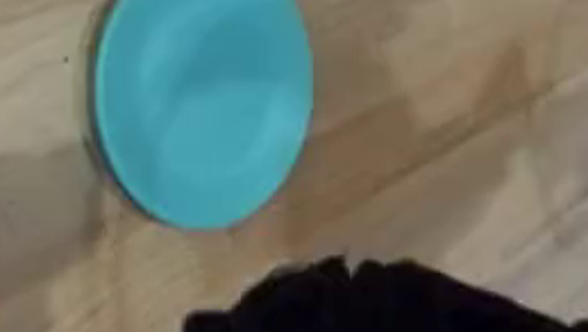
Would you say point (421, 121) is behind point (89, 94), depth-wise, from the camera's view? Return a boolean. True
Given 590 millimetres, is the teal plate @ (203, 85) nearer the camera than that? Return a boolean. True
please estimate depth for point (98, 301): I'd say 319 millimetres.
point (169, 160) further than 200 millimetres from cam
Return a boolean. True
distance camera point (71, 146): 303 millimetres, roughly.
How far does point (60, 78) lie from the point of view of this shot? I'd estimate 298 millimetres.
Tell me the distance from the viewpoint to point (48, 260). Maybe 300 millimetres.
